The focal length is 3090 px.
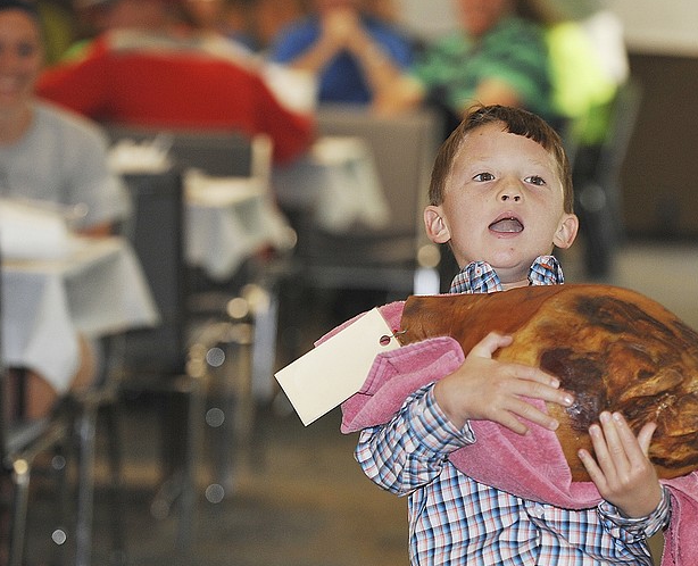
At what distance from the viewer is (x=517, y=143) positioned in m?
3.26

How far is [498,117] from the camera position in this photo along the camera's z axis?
332cm

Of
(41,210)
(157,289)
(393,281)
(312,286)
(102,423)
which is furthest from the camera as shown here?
(312,286)

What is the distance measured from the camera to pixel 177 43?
11.2m

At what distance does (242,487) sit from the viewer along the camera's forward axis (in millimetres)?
9560

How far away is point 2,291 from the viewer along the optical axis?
6.59m

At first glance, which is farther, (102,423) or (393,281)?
(393,281)

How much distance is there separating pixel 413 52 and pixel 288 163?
7052mm

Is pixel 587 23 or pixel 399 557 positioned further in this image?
pixel 587 23

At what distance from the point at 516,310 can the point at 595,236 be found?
15952 mm

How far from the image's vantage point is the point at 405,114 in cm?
1482

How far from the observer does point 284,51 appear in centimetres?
1688

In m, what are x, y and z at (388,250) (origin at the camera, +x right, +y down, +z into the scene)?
(0.16, -0.14, 12.92)

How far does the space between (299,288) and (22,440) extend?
282 inches

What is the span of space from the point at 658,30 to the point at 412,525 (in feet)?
67.4

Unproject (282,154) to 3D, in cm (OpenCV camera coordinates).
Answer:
(-26, -50, 1195)

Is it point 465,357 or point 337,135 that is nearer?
point 465,357

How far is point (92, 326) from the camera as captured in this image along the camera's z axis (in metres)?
6.95

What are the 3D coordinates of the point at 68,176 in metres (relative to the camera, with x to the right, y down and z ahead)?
(-0.73, -0.28, 8.04)

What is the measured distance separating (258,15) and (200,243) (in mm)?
11454

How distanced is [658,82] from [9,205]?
17344mm

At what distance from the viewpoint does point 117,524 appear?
295 inches

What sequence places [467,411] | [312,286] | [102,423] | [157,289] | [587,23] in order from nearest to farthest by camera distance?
1. [467,411]
2. [157,289]
3. [102,423]
4. [312,286]
5. [587,23]
